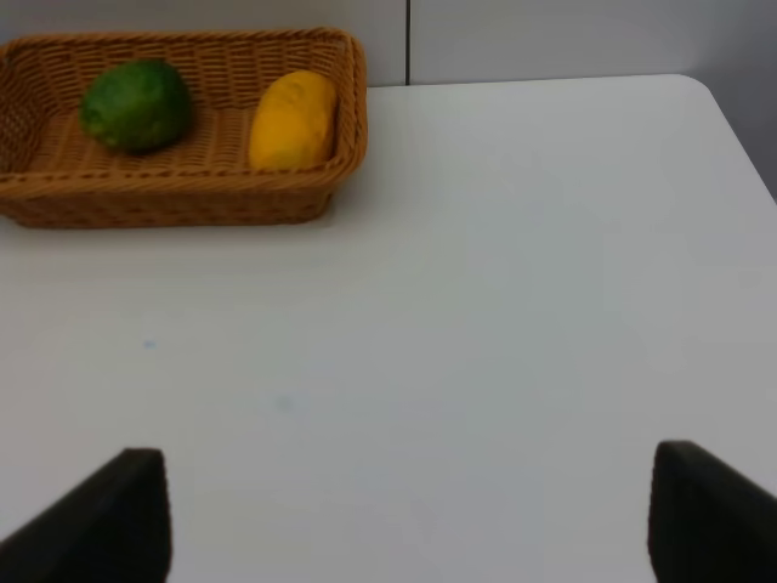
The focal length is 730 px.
Q1. Tell me how far it is between the green fruit near column 136, row 106 and the tan basket near column 61, row 181. Roughly is fine. Write numbers in words.
A1. Ninety-seven millimetres

Q2. Is the green fruit near column 136, row 106's width under 200 millimetres? (Y/N)
A2. Y

